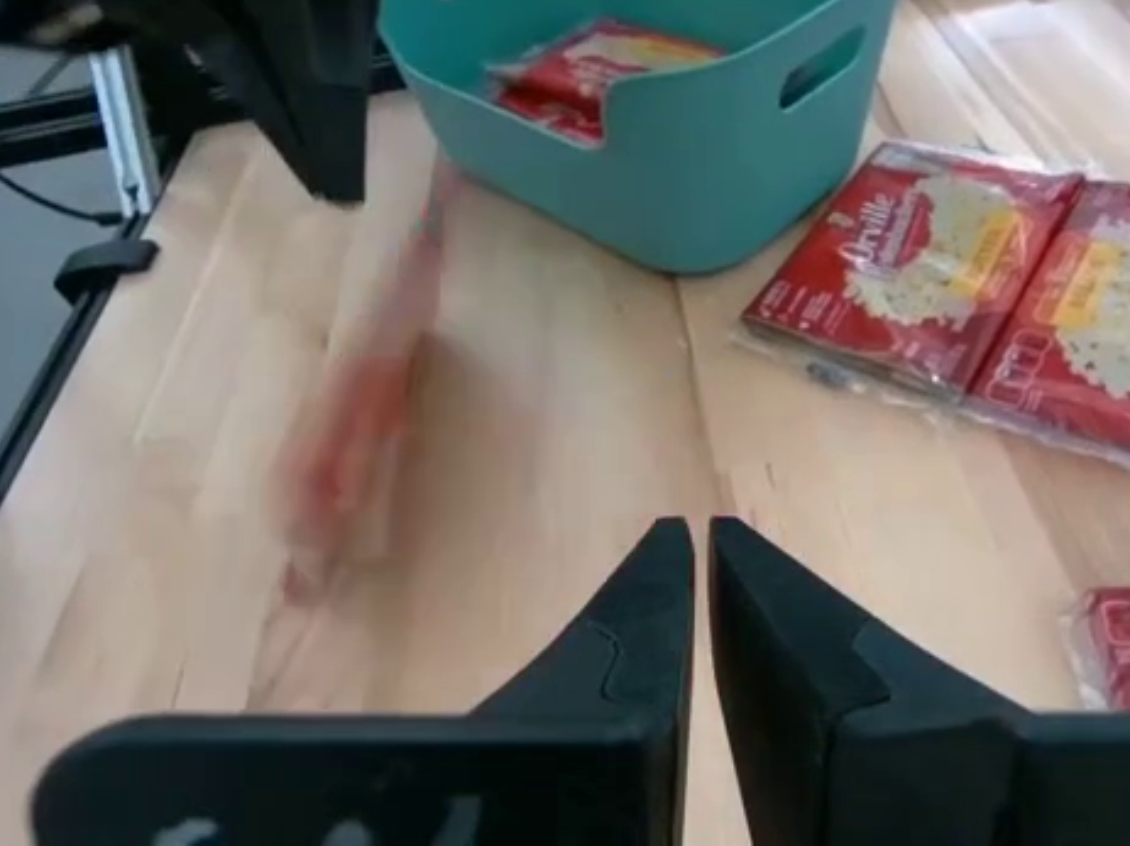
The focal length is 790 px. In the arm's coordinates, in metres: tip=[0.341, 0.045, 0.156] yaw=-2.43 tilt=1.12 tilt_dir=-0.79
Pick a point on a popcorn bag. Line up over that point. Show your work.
Popcorn bag: at (889, 297)
Where the gripper would land: below the image
Offset right in the image ≈ 0.084 m
Offset up in the image ≈ 0.217 m
Image right, in the arm's axes = (cos(yaw), sin(yaw)) = (cos(-2.43), sin(-2.43)) = (-0.757, -0.653)
Image up, in the arm's axes = (-sin(yaw), cos(yaw)) = (0.653, -0.757)
Move = offset right × image right + offset up × image up = 0.084 × (-0.757, -0.653) + 0.217 × (0.653, -0.757) = (0.078, -0.219) m
Goal = tip + move = (0.341, 0.045) + (0.078, -0.219) = (0.419, -0.174) m
Distance to move = √(0.078² + (-0.219)²) = 0.232 m
Lined up already (within 0.02 m)? 0.232 ≥ 0.02, so no
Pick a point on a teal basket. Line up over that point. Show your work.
Teal basket: at (730, 133)
Where the gripper would land: below the image
Offset right in the image ≈ 0.021 m
Offset up in the image ≈ 0.249 m
Image right, in the arm's axes = (cos(yaw), sin(yaw)) = (cos(-2.43), sin(-2.43)) = (-0.757, -0.653)
Image up, in the arm's axes = (-sin(yaw), cos(yaw)) = (0.653, -0.757)
Move = offset right × image right + offset up × image up = 0.021 × (-0.757, -0.653) + 0.249 × (0.653, -0.757) = (0.147, -0.202) m
Goal = tip + move = (0.341, 0.045) + (0.147, -0.202) = (0.488, -0.157) m
Distance to move = √(0.147² + (-0.202)²) = 0.250 m
Lined up already (within 0.02 m)? 0.250 ≥ 0.02, so no
